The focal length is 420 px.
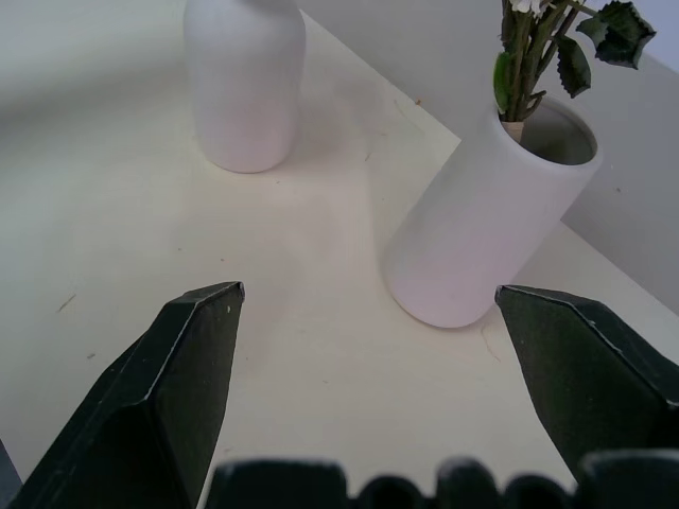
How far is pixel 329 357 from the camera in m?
0.263

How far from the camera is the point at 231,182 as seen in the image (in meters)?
0.326

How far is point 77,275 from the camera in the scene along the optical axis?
256 millimetres

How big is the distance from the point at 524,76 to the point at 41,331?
11.06 inches

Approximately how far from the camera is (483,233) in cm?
21.9

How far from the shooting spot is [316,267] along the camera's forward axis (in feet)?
0.984

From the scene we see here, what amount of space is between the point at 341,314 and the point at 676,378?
227 mm

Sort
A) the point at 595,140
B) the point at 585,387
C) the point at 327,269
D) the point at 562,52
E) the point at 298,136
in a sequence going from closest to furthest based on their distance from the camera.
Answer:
1. the point at 585,387
2. the point at 562,52
3. the point at 595,140
4. the point at 327,269
5. the point at 298,136

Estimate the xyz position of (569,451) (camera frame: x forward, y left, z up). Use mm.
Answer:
(75, -43, -36)

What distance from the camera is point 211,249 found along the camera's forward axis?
0.945ft

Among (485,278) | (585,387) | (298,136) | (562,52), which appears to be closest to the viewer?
(585,387)

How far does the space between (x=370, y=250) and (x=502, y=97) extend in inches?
6.06

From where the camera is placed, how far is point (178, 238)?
0.942 ft

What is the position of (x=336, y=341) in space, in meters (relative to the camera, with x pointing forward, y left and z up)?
(0.270, -0.002, -0.057)

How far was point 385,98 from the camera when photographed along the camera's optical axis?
1.426 ft

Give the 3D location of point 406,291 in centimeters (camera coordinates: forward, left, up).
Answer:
(27.8, -4.8, -2.4)

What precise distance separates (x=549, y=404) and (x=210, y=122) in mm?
280

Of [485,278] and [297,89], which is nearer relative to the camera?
[485,278]

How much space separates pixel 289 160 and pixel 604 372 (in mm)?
315

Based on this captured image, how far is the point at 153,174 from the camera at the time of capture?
313 millimetres

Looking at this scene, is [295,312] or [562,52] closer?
[562,52]

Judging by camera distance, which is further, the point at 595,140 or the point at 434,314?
the point at 434,314

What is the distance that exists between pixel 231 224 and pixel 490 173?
0.600 feet
